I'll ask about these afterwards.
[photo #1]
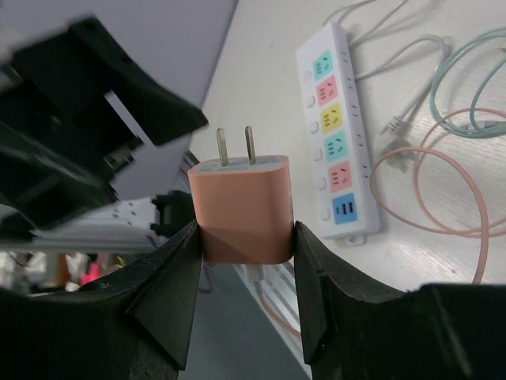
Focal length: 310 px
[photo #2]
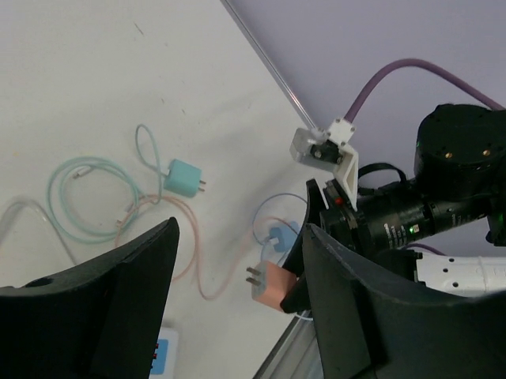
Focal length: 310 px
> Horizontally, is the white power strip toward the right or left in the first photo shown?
right
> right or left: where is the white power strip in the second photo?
left
